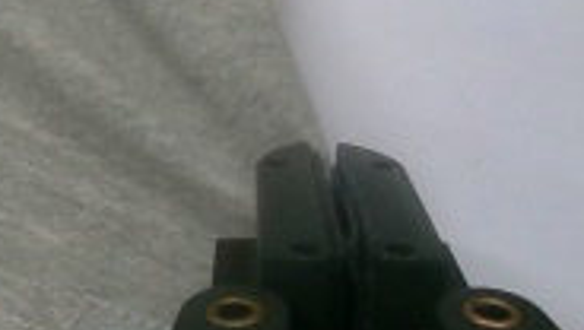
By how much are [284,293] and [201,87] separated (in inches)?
3.47

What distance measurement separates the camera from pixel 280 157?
0.11 meters

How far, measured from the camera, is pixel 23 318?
0.378ft

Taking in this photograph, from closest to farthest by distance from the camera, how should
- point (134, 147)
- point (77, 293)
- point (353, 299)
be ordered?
point (353, 299) → point (77, 293) → point (134, 147)

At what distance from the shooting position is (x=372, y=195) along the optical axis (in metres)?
0.10

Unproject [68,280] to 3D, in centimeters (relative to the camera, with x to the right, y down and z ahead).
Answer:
(-4.0, 2.1, 12.2)

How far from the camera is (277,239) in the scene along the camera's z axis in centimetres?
8.4

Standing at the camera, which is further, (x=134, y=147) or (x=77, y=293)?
(x=134, y=147)

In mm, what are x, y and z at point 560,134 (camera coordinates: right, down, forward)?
(61, -7, 160)

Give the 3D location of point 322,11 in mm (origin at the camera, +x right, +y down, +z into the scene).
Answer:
(8, -42, 192)

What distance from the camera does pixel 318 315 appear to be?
0.263 feet

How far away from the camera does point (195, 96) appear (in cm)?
15.9

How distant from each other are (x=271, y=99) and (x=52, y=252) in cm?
5.6

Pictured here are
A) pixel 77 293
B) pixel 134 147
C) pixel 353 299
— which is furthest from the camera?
pixel 134 147

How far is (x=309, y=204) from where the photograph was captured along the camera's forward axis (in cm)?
9.3

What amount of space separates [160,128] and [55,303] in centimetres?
4.9

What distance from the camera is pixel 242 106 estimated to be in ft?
0.50

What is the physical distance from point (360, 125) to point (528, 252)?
48 mm

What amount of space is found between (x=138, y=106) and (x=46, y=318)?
59 mm

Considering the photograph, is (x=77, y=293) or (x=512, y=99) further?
(x=512, y=99)

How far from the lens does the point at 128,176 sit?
143mm

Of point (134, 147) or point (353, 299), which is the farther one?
point (134, 147)

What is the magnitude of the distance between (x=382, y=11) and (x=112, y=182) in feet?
0.30
